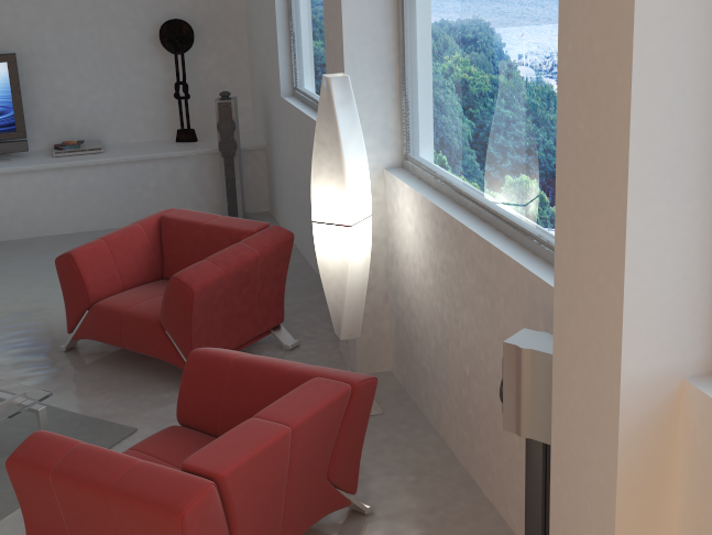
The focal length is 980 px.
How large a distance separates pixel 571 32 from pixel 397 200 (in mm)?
2503

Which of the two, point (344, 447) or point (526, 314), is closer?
point (526, 314)

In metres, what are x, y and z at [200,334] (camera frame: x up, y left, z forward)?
(-0.37, 0.87, 5.47)

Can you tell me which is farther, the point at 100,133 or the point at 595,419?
the point at 100,133

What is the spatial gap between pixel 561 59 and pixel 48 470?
2.25 m

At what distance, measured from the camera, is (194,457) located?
3378 millimetres

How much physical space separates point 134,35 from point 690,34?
719cm

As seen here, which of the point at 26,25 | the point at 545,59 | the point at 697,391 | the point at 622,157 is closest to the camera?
the point at 622,157

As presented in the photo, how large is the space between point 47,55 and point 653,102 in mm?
7315

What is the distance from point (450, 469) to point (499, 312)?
1.02 meters

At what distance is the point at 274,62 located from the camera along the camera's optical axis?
7.94 m

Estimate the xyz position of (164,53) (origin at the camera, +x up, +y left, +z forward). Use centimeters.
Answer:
(199, 178, 896)

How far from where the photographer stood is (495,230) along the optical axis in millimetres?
4143

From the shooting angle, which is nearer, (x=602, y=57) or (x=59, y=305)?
(x=602, y=57)

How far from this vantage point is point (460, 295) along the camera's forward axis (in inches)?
173

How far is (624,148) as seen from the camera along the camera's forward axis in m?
2.50

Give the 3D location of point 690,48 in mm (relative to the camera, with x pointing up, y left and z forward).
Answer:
(552, -845, 2443)

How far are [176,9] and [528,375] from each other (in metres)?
6.65

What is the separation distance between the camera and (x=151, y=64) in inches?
352

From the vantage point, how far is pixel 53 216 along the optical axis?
28.0 feet

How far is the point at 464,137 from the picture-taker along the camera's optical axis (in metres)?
4.45

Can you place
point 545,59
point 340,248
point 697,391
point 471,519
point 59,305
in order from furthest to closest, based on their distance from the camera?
point 59,305 > point 340,248 > point 471,519 > point 545,59 > point 697,391

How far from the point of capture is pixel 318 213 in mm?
4872
